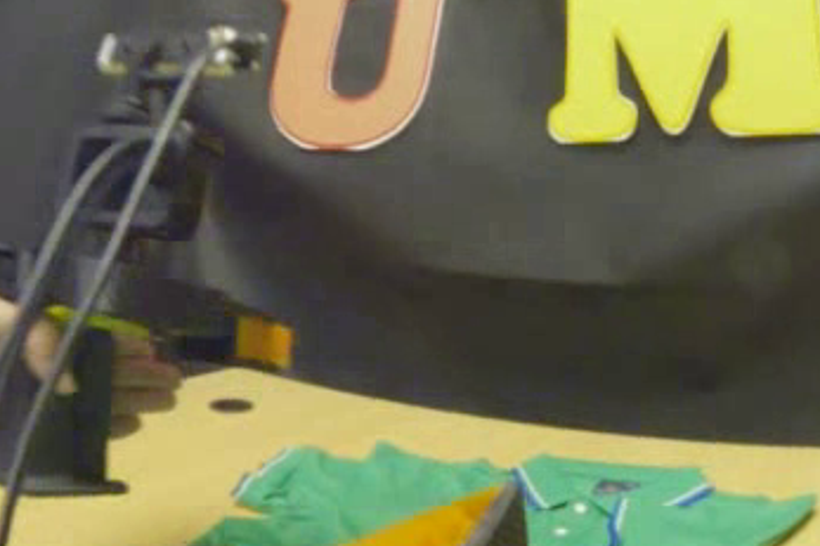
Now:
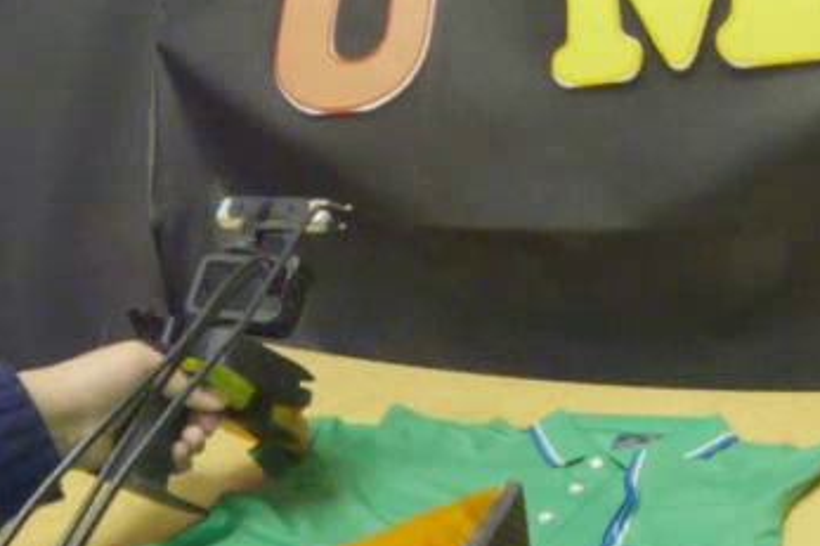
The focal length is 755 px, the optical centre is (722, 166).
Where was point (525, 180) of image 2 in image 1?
[516, 230]
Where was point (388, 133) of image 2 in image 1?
[382, 174]
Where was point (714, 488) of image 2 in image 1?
[694, 535]
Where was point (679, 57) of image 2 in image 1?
[673, 122]
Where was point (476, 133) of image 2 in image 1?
[469, 180]
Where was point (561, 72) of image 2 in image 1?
[556, 127]
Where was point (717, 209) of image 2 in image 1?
[701, 268]
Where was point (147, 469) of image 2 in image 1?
moved
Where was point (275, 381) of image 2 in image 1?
moved
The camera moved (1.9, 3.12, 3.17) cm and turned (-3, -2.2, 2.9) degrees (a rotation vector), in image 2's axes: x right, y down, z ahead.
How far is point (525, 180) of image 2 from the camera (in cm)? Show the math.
Match in image 1: (516, 230)
Lens distortion: too large to triangulate
Depth: about 83.4 cm
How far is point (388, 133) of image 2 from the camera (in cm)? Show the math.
Match in image 1: (382, 174)
Lens distortion: too large to triangulate
Depth: about 89.1 cm
